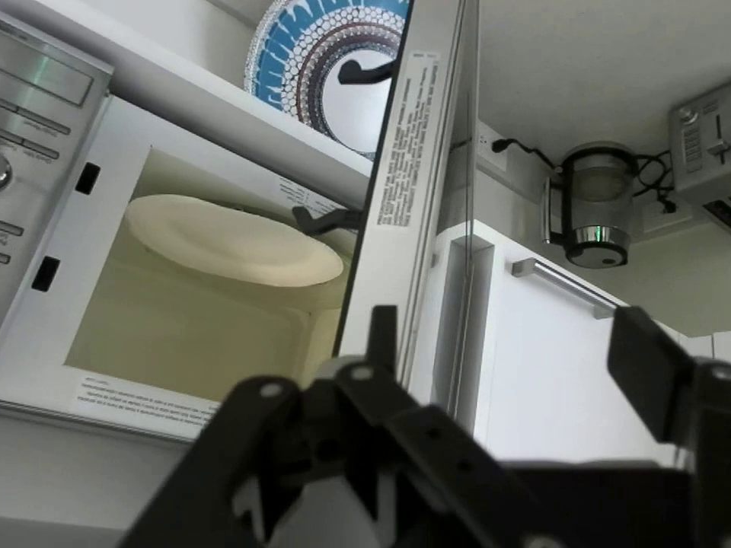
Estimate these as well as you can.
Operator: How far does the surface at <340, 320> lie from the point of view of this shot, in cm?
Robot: About 22.6 centimeters
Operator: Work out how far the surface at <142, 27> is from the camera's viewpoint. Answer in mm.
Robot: About 857 millimeters
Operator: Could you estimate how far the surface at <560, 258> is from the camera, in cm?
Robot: About 126.1 centimeters
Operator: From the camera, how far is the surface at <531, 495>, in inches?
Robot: About 3.0 inches
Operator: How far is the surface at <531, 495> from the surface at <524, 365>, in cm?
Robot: About 57.4 centimeters
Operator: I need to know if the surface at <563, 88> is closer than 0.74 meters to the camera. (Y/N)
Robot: N
